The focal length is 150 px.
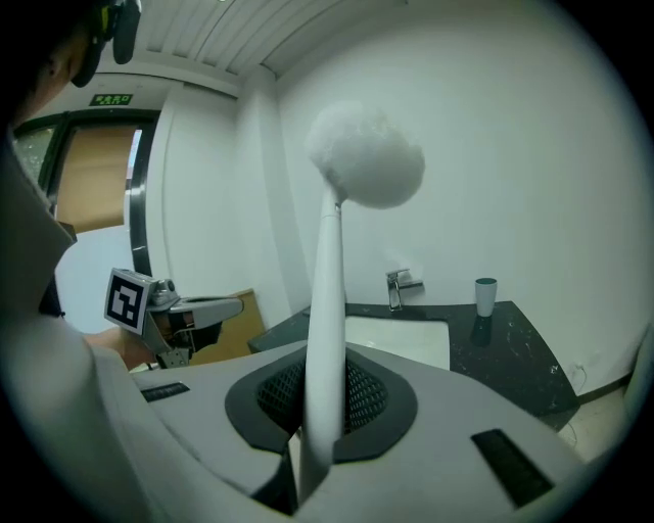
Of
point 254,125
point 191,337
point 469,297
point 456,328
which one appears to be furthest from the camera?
point 254,125

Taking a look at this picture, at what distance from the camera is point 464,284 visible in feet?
1.841

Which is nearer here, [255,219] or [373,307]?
[373,307]

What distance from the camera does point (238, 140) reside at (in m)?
1.012

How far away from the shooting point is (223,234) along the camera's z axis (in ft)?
3.361

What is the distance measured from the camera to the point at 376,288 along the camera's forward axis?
0.832 metres

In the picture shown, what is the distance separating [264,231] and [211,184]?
625 mm

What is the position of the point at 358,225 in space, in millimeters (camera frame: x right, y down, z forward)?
(168, -188, 825)

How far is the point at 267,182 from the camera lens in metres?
0.892

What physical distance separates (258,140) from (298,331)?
1.232 m

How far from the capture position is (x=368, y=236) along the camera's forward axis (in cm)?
80.4

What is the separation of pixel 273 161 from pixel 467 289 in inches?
53.06

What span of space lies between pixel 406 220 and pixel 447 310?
0.449 meters

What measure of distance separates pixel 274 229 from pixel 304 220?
208mm

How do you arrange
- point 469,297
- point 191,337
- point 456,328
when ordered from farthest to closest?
point 469,297
point 456,328
point 191,337

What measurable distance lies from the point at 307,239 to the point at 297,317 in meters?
0.496

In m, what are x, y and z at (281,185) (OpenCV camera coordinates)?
(-0.313, -0.505, 0.969)

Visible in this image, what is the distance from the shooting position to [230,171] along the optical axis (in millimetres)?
1059

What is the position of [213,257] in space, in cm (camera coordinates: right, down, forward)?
(-82.2, -1.1, 96.2)

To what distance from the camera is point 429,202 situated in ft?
1.973

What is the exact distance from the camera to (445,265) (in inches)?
23.87

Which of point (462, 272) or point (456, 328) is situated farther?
point (462, 272)

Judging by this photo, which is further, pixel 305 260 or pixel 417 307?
pixel 305 260
